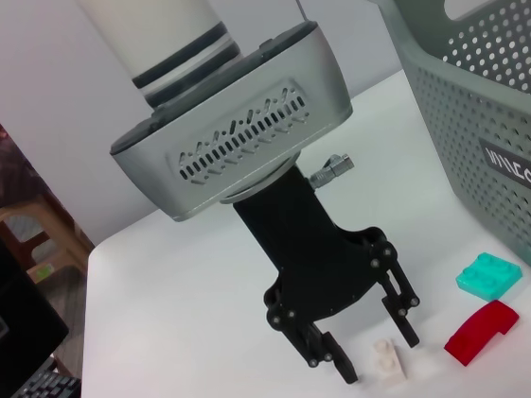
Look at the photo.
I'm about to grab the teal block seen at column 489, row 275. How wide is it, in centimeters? About 3.3 cm.
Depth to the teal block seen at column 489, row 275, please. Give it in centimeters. Depth: 38.9 cm.
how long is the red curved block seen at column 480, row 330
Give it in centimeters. Looks like 4.8 cm.
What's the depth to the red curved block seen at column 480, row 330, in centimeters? Close to 35.5 cm.
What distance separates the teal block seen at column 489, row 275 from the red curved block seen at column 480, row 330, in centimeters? My estimate is 4.7 cm.
